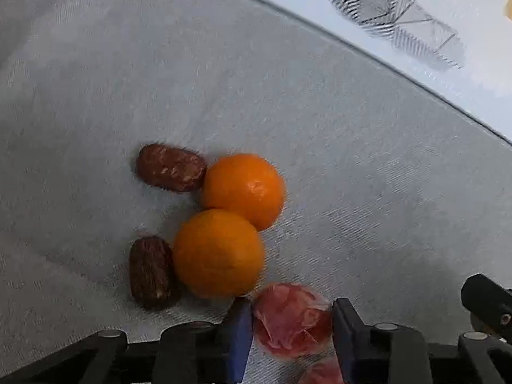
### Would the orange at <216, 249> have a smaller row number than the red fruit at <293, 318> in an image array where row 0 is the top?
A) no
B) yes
B

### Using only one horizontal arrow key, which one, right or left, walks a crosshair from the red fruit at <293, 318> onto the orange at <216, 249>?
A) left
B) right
A

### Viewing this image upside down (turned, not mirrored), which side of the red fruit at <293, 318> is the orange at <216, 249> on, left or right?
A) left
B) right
B

